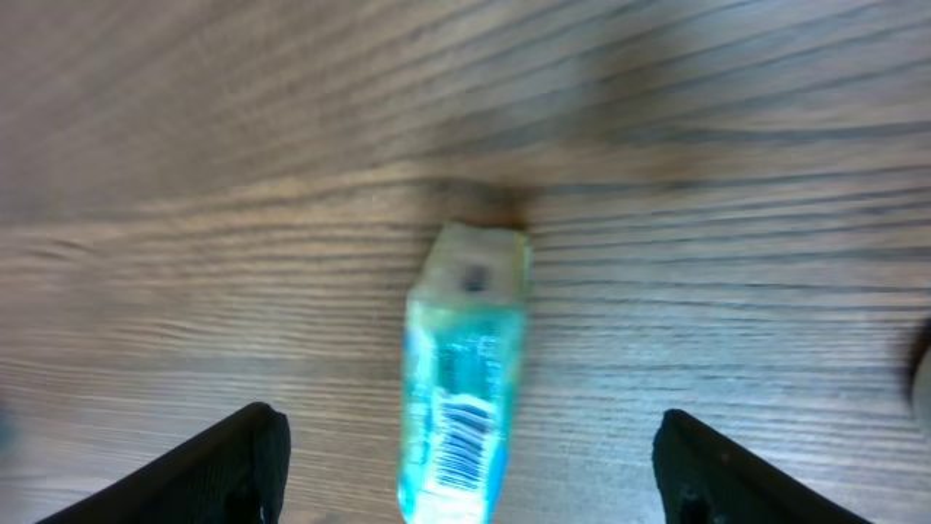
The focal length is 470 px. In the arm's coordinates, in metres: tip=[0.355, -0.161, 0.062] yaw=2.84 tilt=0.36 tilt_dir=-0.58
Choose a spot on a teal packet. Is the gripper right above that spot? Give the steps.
Teal packet: at (467, 297)
Going straight down, the gripper lands at: (494, 371)
Error right in the picture ≈ -0.009 m
Error up in the picture ≈ 0.017 m
Picture right, in the arm's axes = (cos(yaw), sin(yaw)) = (cos(2.84), sin(2.84)) = (-0.955, 0.297)
Picture up, in the arm's axes = (-sin(yaw), cos(yaw)) = (-0.297, -0.955)
Move = error right * picture right + error up * picture up = -0.009 * (-0.955, 0.297) + 0.017 * (-0.297, -0.955) = (0.004, -0.019) m
New position = tip + move = (0.355, -0.161) + (0.004, -0.019) = (0.359, -0.180) m
Length of the move = sqrt(0.004^2 + (-0.019)^2) = 0.019 m
Lined up (within 0.02 m)? 0.019 < 0.02, so yes
